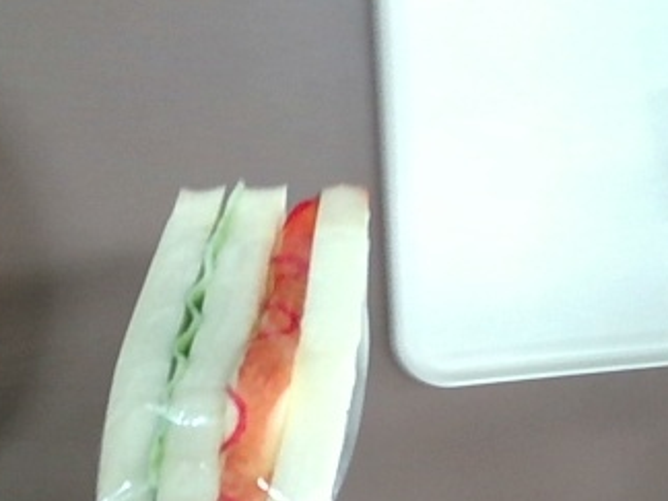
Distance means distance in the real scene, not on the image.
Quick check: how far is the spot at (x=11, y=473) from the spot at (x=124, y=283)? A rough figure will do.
141 mm.

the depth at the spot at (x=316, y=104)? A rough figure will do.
456 mm.

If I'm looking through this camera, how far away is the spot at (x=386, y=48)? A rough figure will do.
449 mm.

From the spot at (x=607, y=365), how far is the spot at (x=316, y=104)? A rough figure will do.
236 mm.

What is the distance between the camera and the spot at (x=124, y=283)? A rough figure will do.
461 mm.

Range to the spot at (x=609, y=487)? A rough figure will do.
511 mm.

